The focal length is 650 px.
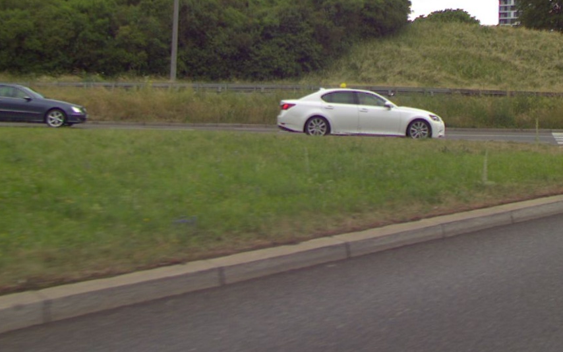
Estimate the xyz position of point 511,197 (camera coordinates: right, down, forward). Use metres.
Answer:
(2.92, 0.26, 8.30)

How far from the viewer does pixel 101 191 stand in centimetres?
776

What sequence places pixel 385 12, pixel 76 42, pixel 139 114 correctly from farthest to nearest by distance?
pixel 385 12, pixel 76 42, pixel 139 114

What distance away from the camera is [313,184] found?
27.6 feet

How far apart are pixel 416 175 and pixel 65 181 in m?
4.74

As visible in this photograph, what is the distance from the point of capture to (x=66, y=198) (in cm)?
737

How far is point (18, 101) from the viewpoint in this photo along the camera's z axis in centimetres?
2100

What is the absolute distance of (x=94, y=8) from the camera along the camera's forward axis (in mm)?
45272

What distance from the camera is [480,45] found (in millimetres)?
52538

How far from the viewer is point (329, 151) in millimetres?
11005

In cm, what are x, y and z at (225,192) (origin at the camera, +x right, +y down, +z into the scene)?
(-65, 19, 786)

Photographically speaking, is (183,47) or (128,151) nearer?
(128,151)

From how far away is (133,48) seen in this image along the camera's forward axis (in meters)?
44.1

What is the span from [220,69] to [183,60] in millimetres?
2596

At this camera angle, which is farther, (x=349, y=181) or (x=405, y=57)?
(x=405, y=57)

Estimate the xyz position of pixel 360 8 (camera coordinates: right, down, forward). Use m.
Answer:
(6.71, -13.51, 53.59)

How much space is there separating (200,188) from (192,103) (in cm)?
2051

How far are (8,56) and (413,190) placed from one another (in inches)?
1600

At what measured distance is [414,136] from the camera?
16.6 meters

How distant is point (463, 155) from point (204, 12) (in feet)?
115

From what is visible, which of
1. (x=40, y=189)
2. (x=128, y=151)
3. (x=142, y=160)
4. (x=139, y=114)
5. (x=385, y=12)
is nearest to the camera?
(x=40, y=189)

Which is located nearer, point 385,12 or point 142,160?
point 142,160

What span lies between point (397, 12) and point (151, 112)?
105 feet
